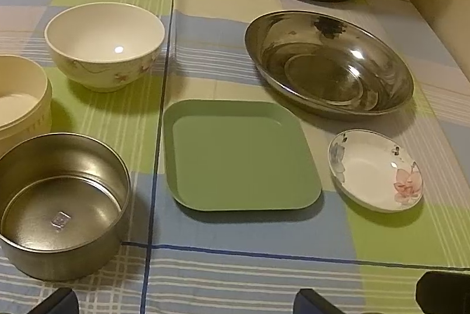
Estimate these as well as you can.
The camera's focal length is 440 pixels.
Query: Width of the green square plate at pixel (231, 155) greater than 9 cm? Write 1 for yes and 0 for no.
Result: 1
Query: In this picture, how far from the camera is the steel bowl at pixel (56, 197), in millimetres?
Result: 362 mm.
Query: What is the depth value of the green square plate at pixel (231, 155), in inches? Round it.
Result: 16 in.
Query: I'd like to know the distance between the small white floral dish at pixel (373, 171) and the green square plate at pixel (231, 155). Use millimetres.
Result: 150 mm.
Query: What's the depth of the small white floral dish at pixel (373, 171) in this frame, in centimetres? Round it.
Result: 42 cm.
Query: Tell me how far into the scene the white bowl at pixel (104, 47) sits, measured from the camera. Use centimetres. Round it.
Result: 47 cm.
